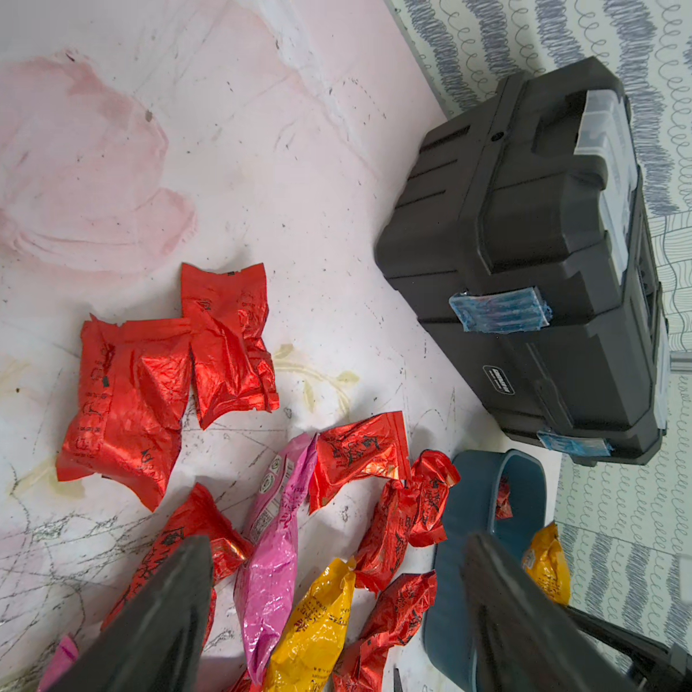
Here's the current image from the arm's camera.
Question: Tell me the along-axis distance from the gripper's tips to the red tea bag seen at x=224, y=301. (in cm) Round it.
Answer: 17 centimeters

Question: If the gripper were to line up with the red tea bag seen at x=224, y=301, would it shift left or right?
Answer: left

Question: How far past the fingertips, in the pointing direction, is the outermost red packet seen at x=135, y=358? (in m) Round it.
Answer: 0.11 meters

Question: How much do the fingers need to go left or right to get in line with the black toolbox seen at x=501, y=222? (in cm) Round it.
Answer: right: 12 centimeters

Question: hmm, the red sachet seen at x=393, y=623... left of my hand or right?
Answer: right

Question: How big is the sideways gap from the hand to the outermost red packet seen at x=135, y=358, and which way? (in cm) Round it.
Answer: left: 10 centimeters

